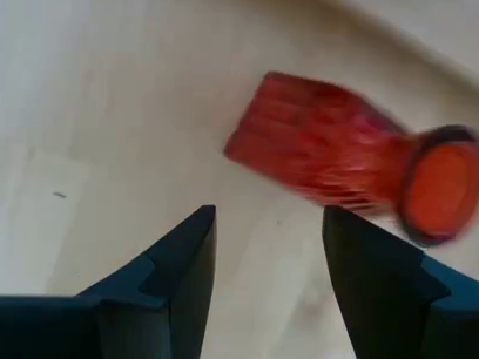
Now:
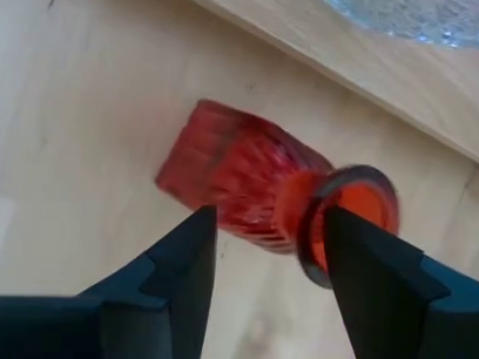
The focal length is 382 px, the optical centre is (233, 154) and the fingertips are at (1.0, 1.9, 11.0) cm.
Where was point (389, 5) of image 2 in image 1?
out of view
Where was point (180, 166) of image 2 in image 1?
[251, 135]
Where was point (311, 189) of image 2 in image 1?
[399, 152]
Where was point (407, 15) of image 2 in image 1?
out of view
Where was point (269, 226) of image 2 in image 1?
[353, 190]
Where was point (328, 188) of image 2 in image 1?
[418, 150]
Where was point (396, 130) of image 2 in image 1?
[454, 96]
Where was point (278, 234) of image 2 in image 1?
[363, 197]
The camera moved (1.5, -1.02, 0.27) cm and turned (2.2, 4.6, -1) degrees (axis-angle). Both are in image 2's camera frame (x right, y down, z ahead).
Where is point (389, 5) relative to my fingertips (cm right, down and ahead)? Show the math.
In image 1: out of view, so can't triangulate
Depth ≈ 12.6 cm
Right of the camera = (x − centre x) × depth / focal length = (389 − 233) × 12.6 / 382 = 5.1 cm
Down from the camera = (y − centre y) × depth / focal length = (5 − 154) × 12.6 / 382 = -4.9 cm
Offset = (right, down, depth) − fingertips = (5.1, -4.9, 12.6) − (1.0, 1.9, 11.0) = (4.1, -6.8, 1.6) cm
Between the fingers? no
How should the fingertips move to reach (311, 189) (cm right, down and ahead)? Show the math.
In image 1: (399, 152)
Lens distortion: small
Corrected for the turn = (399, 152) rotated by (-2.2, -4.6, 1) degrees = (364, 169)
Parallax in x = 364 − 311 = 53 px
Pixels from centre = 364 − 233 = 131 px
Depth = (focal length × move right − pixels from centre × move ahead) / parallax = (382 × 1.5 − 131 × 0.27) / 53 = (573 − 35.37) / 53 = 537.63 / 53 = 10.1 cm
Right of the camera = (x − centre x) × depth / focal length = (311 − 233) × 10.1 / 382 = 2.1 cm
Down from the camera = (y − centre y) × depth / focal length = (189 − 154) × 10.1 / 382 = 0.9 cm
Offset = (right, down, depth) − fingertips = (2.1, 0.9, 10.1) − (1.0, 1.9, 11.0) = (1.1, -1.0, -0.9) cm
Between the fingers? maybe
